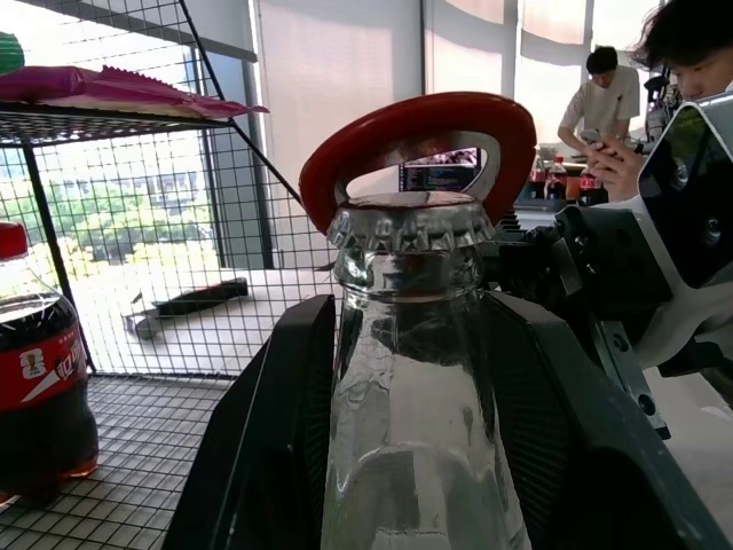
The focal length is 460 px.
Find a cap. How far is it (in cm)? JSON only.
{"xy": [414, 220], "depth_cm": 7.9}
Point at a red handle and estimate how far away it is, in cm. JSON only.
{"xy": [360, 148], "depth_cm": 8.1}
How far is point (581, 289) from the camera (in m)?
0.160
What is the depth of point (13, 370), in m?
0.227
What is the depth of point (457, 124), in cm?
7.9
